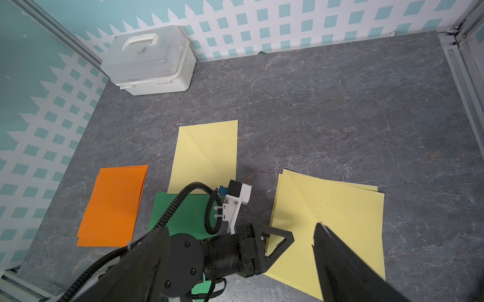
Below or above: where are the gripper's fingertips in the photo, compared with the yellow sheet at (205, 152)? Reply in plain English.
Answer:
In the photo, the gripper's fingertips are below the yellow sheet at (205, 152).
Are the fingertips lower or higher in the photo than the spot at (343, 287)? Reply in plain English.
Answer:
The fingertips are higher in the photo.
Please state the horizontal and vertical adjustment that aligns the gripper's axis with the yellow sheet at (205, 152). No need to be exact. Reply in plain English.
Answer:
Aligning the claw with the yellow sheet at (205, 152) in the gripper's frame takes 4in to the left and 5in down.
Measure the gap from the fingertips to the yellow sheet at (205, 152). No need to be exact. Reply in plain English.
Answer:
The distance from the fingertips to the yellow sheet at (205, 152) is 15in.
